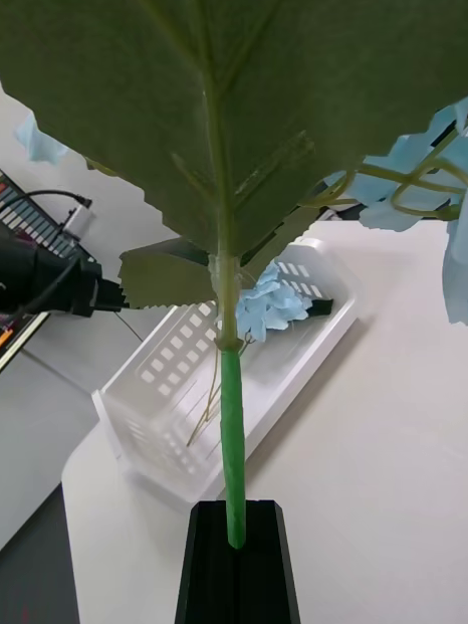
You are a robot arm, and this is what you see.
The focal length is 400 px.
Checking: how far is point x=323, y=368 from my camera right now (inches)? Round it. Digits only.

20

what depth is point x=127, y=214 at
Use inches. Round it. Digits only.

84

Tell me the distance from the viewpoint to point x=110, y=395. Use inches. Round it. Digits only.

25

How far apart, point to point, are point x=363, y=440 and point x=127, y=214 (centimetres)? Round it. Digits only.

198

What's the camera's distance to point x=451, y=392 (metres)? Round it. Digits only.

0.38

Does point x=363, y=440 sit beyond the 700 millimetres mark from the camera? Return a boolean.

false

